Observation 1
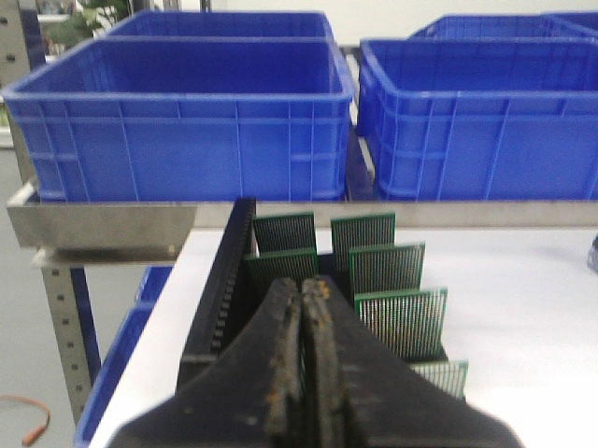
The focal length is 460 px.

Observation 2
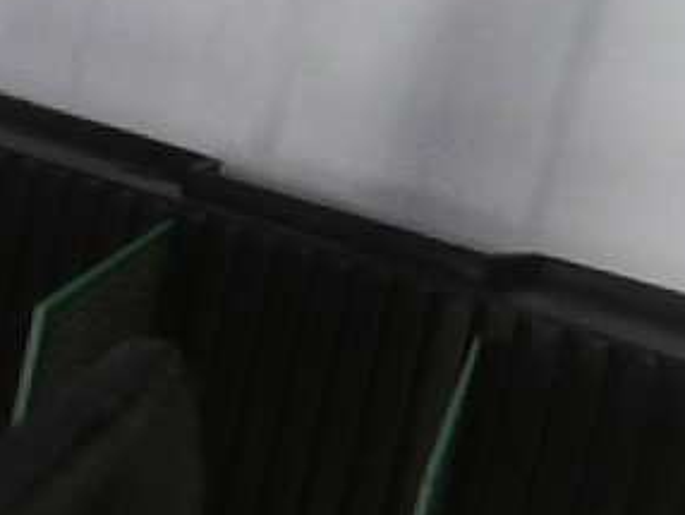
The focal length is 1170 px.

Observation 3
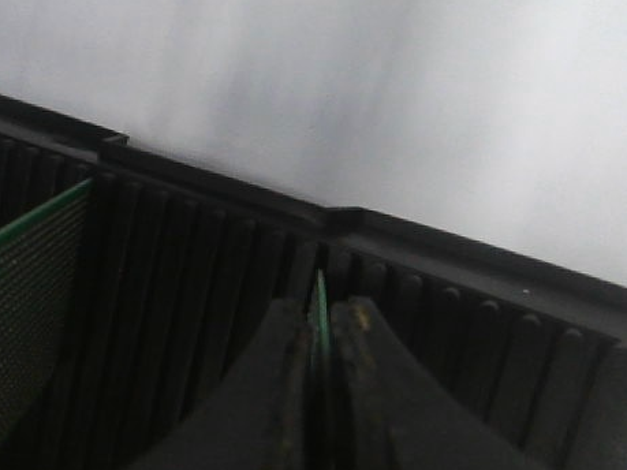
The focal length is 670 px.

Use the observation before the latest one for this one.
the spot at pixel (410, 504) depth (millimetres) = 237
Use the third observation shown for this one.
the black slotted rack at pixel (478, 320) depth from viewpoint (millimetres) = 162
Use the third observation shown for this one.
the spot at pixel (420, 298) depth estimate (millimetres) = 166
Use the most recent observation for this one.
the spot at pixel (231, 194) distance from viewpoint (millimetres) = 199
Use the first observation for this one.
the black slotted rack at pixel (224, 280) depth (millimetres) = 327
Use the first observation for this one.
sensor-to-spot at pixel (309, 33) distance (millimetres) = 1096
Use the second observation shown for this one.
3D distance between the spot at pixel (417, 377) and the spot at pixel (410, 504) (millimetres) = 24
